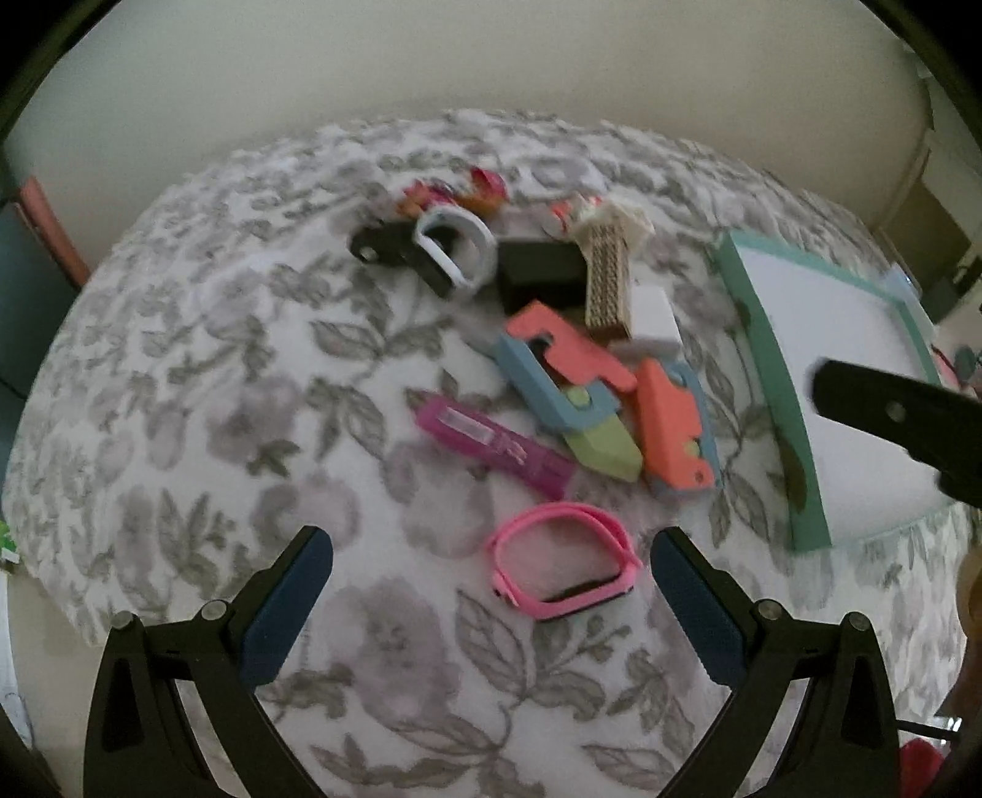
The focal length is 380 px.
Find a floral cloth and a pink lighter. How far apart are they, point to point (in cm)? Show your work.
Floral cloth: pixel (230, 386), depth ≈ 20.5 cm
Pink lighter: pixel (465, 430), depth ≈ 17.8 cm
Difference across the image ≈ 16.1 cm
Depth difference = 20.5 - 17.8 = 2.7 cm
Distance = √(difference across the image² + depth difference²) = √(16.1² + 2.7²) = 16.3 cm
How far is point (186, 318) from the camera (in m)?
0.237
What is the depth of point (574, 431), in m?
0.172
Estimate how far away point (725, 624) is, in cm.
6.2
